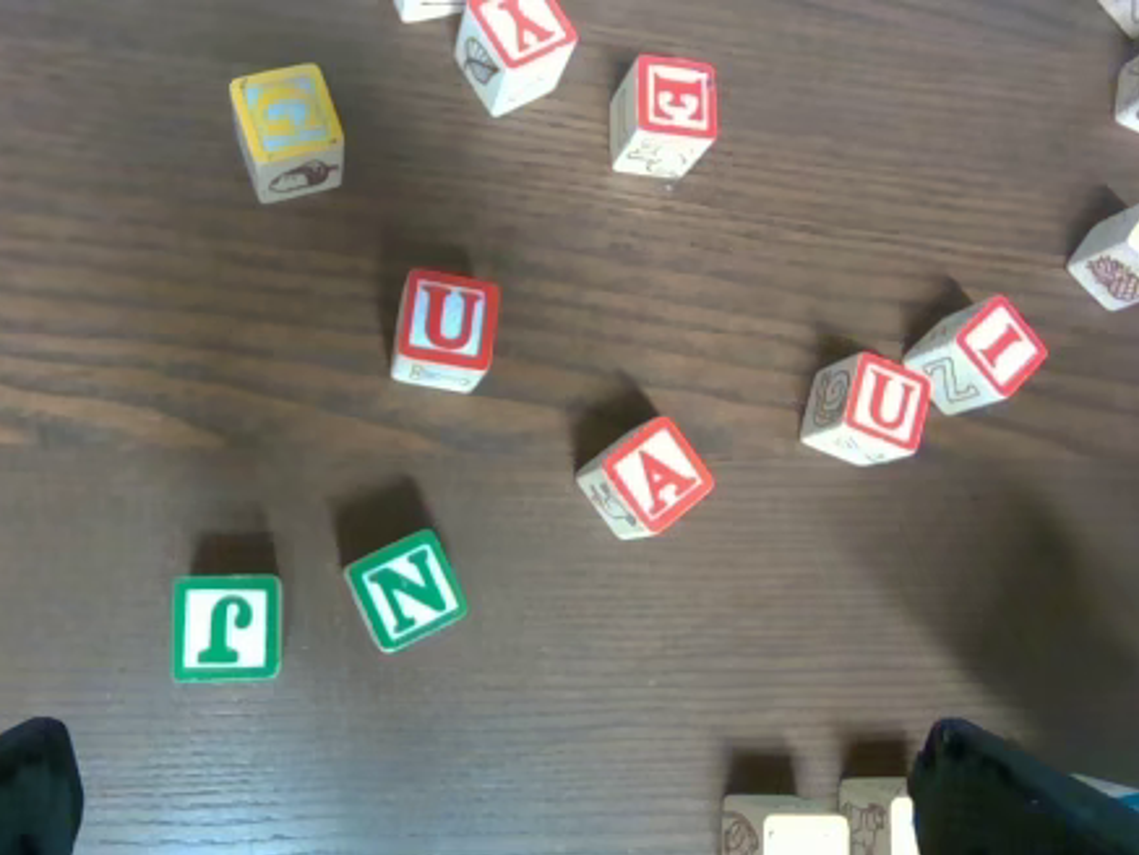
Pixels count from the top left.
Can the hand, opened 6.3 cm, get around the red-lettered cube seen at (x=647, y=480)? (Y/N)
Y
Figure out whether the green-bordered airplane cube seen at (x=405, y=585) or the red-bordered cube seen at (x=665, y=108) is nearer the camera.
the green-bordered airplane cube
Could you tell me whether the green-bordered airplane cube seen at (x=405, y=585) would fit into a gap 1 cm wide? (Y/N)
N
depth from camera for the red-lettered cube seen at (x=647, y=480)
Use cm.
28.0 cm
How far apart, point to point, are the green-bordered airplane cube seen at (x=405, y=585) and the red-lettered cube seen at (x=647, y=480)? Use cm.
8.6 cm
